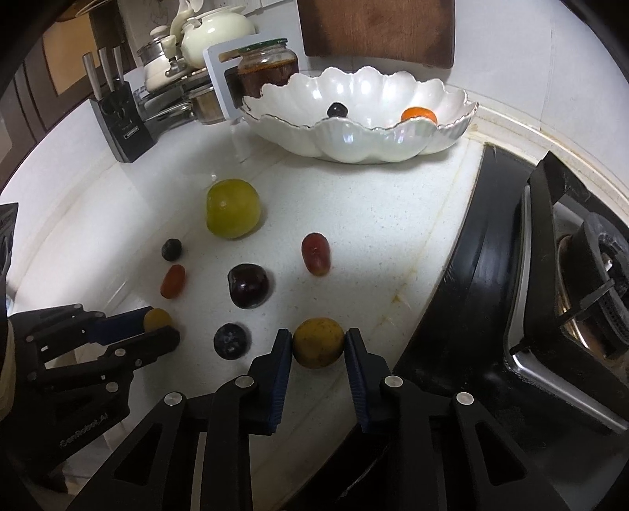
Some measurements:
please estimate depth for the apple located at column 232, row 213
Answer: 164 millimetres
Quick one: the dark berry located at column 337, row 109 or the bowl located at column 354, row 145, which is farther out from the camera?
Answer: the dark berry
What's the z-distance of point column 288, row 142 from the camera?
Answer: 203 millimetres
